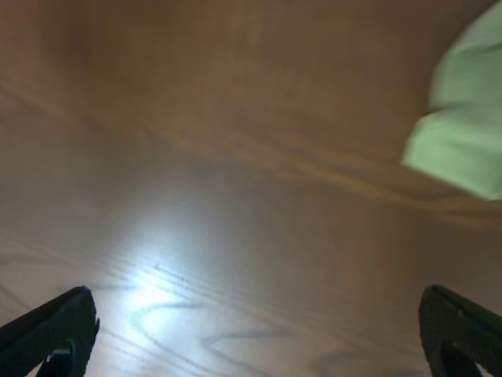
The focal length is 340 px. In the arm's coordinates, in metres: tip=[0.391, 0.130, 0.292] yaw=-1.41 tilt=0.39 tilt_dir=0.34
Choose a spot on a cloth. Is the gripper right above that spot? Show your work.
Cloth: pixel (500, 141)
Where the gripper would land: (272, 204)
Offset right in the picture ≈ 0.230 m
Offset up in the picture ≈ 0.069 m
Picture right, in the arm's axes = (cos(yaw), sin(yaw)) = (cos(-1.41), sin(-1.41)) = (0.160, -0.987)
Picture up, in the arm's axes = (-sin(yaw), cos(yaw)) = (0.987, 0.160)
Move = offset right · picture right + offset up · picture up = 0.230 · (0.160, -0.987) + 0.069 · (0.987, 0.160) = (0.105, -0.216) m
Goal = tip + move = (0.391, 0.130) + (0.105, -0.216) = (0.496, -0.086) m
Length of the move = √(0.105² + (-0.216)²) = 0.240 m
Lined up (within 0.02 m)? 0.240 ≥ 0.02, so no
